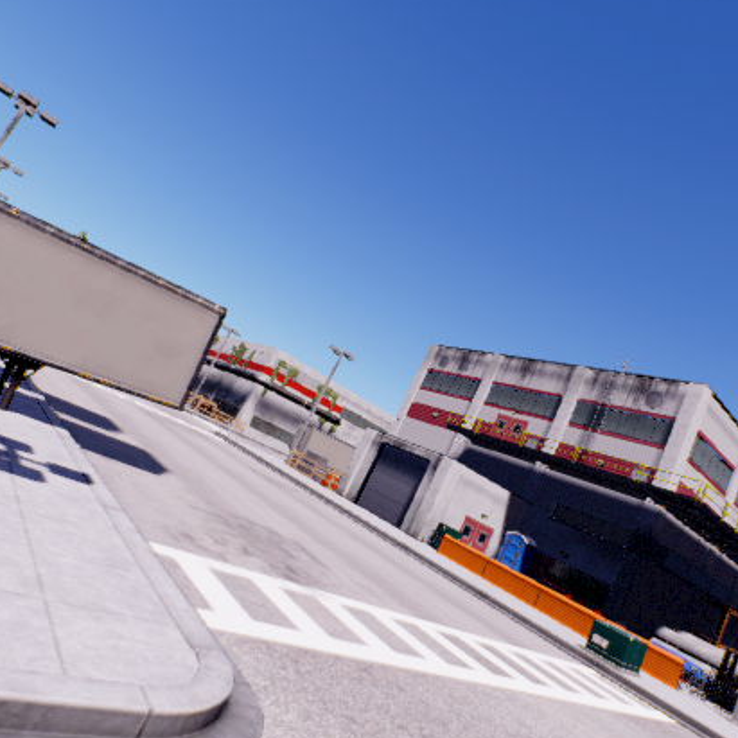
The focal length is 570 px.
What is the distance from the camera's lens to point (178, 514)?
1227 cm

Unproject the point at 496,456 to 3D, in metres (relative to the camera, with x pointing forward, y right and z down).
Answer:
(40.52, 9.34, 6.39)

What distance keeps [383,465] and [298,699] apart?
31.2m

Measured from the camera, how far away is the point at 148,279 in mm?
14259

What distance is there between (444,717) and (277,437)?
67954mm

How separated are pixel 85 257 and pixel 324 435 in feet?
133

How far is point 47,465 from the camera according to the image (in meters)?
10.1

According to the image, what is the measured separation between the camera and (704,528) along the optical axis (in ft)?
106

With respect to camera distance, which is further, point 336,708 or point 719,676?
point 719,676

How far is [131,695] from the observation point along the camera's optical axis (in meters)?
4.29

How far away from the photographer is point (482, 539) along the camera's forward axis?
34.6 meters

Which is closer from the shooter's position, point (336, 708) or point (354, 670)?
point (336, 708)

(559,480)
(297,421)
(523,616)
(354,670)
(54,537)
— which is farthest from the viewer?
(297,421)

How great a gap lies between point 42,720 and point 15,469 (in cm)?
600

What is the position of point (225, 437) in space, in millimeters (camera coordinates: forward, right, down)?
(44419, -10537, 5219)

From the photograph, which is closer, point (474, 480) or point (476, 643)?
point (476, 643)

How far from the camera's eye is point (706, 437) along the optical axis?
32541mm

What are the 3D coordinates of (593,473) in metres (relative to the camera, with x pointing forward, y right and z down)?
(30.79, 12.58, 5.84)

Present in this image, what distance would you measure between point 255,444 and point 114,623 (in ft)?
188

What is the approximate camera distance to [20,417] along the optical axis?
13308mm

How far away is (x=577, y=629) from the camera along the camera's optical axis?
22.7 meters

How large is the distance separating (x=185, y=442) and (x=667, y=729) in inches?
880

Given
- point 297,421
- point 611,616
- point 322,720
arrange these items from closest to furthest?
point 322,720
point 611,616
point 297,421
